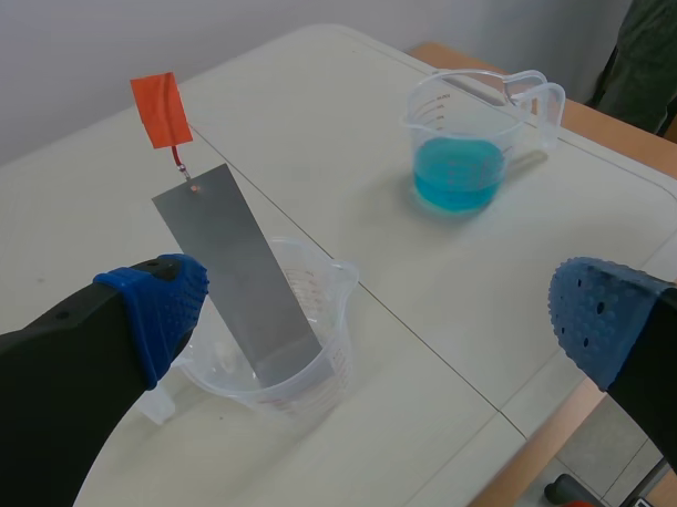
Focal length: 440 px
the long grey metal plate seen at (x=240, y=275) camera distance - 0.252 m
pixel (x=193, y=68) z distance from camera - 0.692 m
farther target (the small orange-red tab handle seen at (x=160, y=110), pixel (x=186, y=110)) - Pixel (x=186, y=110)
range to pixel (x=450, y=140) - 0.327 m
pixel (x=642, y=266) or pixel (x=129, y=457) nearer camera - Pixel (x=129, y=457)
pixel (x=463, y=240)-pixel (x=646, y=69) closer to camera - Pixel (x=463, y=240)
